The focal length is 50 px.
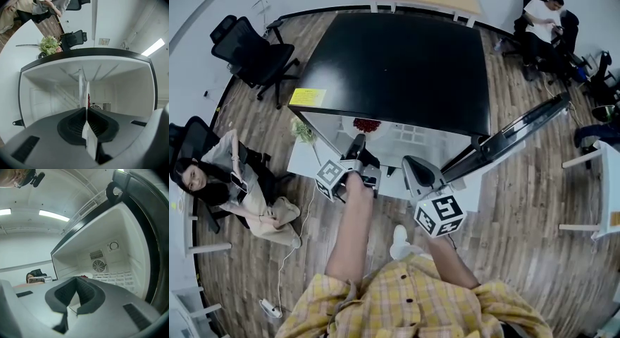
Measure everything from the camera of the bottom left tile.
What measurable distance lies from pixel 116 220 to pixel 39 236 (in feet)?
9.758

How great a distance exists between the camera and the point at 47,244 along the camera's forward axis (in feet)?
6.802

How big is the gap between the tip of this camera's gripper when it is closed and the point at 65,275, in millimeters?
235

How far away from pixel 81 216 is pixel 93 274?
2.336 m

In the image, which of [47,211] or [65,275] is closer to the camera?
[65,275]

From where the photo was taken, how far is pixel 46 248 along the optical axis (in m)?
2.010

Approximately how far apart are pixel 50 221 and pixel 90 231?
2.807m

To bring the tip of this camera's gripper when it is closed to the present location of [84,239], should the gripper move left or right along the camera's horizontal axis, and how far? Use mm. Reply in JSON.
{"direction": "right", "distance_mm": 25}

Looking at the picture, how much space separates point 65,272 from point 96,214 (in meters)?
0.334

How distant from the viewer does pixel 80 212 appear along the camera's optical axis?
67.81 inches

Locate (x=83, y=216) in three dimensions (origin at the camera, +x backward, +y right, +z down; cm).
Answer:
(-189.4, 1.2, -165.4)

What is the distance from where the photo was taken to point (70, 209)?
1.773 m

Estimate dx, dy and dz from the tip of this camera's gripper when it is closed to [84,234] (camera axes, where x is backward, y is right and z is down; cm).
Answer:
(-2.7, 2.5, -10.3)

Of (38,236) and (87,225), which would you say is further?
(38,236)

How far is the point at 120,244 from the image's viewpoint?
0.223 meters

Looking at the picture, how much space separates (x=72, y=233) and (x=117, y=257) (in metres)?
0.242

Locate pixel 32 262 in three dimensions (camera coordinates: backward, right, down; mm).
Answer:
(-1352, -2109, 409)

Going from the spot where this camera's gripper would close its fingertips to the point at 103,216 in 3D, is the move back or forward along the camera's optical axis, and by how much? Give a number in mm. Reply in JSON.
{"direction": "back", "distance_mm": 24}

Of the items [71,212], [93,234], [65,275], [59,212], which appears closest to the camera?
[93,234]

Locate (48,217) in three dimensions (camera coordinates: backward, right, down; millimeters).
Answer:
(-1570, -1571, -1639)

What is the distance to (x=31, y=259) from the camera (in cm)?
136.7

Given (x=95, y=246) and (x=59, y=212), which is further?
(x=59, y=212)

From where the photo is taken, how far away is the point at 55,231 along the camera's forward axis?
8.158 feet

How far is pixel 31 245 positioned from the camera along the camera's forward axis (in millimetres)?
1439

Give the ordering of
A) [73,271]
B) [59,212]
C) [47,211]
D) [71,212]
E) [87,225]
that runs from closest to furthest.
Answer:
[87,225] → [73,271] → [47,211] → [59,212] → [71,212]

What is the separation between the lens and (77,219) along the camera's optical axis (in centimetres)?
227.1

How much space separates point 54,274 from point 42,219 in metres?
2.679
